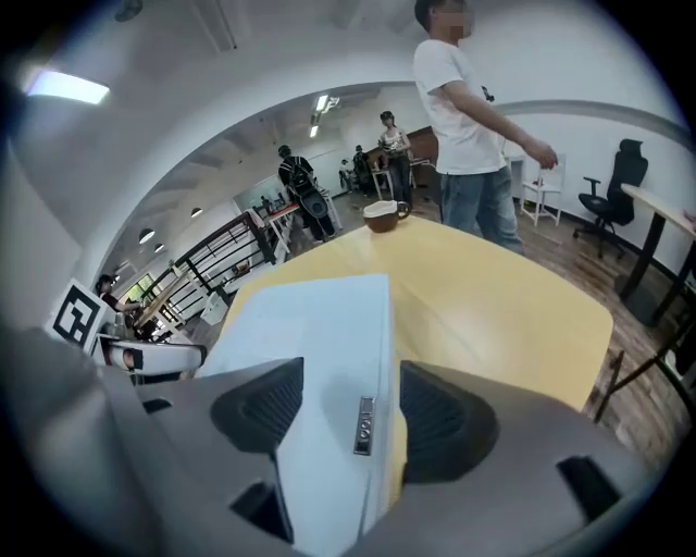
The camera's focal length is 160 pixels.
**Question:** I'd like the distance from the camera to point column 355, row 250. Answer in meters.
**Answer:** 0.459

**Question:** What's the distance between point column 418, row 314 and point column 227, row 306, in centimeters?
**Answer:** 286.9

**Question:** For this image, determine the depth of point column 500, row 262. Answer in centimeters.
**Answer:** 23.6

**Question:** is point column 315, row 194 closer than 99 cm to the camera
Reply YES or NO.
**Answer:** NO

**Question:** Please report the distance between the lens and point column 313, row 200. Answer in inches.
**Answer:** 93.5

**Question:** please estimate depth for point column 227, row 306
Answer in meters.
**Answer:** 2.212

